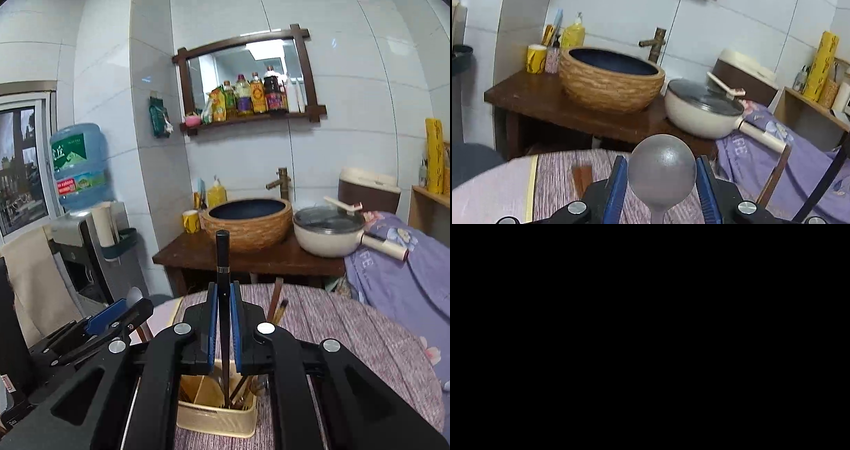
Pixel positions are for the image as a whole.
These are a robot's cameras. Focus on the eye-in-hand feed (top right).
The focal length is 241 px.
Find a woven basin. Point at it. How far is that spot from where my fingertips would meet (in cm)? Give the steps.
Where the fingertips would meet: at (659, 162), depth ≈ 13.1 cm
Woven basin: at (612, 82), depth ≈ 68.8 cm
Ahead = object depth - fingertip depth = 68.8 - 13.1 = 55.7 cm
Right of the fingertips ≈ -13.9 cm
Down from the fingertips ≈ -8.5 cm
Total distance = sqrt(ahead^2 + right^2 + down^2) = sqrt(55.7^2 + (-13.9)^2 + (-8.5)^2) = 58.0 cm
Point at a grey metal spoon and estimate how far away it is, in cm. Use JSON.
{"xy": [662, 172], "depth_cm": 12.0}
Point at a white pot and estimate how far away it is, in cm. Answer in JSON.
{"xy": [701, 112], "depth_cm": 72.3}
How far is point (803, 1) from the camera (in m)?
1.05
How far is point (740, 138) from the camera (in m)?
0.78
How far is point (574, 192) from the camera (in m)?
0.40
